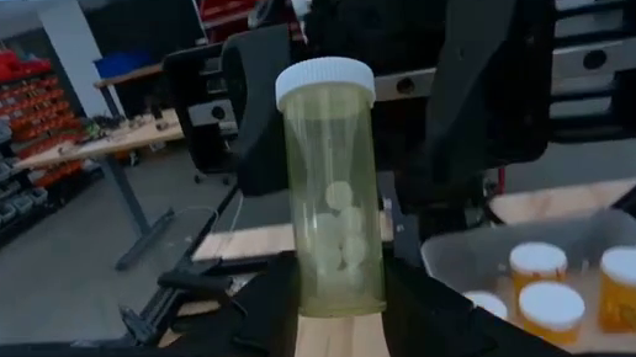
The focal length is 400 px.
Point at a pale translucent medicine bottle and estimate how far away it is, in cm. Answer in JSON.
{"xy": [324, 85], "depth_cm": 9.7}
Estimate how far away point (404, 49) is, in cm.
15.0
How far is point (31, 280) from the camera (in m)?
2.63
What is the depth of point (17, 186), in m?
3.65
